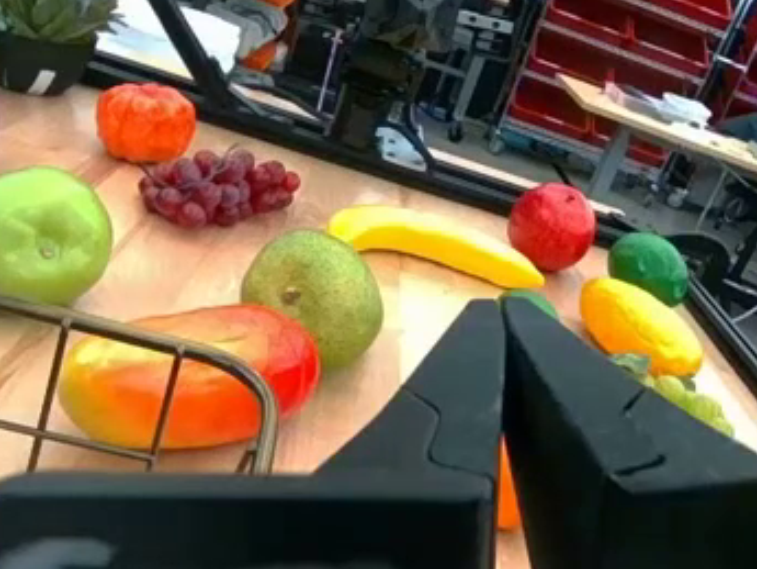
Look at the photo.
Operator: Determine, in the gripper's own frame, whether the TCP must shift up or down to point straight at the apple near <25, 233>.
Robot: Down.
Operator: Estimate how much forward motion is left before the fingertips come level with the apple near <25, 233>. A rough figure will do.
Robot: 212 millimeters.
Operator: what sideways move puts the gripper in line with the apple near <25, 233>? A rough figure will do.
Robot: Left: 201 millimeters.
